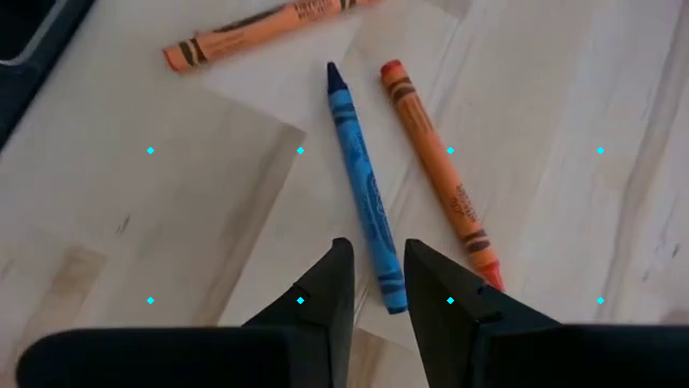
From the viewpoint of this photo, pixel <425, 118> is 12.8 cm away.
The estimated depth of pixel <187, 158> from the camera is 12.4 cm.
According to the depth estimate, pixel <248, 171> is 12.5 cm from the camera.
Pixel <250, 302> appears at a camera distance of 11.8 cm.
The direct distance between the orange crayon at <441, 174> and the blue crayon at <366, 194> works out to 2.8 cm.
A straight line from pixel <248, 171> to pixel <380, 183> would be 4.8 cm long.
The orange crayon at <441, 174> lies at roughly 12.4 cm from the camera.
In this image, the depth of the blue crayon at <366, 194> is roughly 12.1 cm.
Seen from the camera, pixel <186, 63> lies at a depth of 12.6 cm.
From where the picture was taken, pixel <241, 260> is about 12.0 cm away.
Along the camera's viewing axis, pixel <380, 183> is 12.7 cm out.
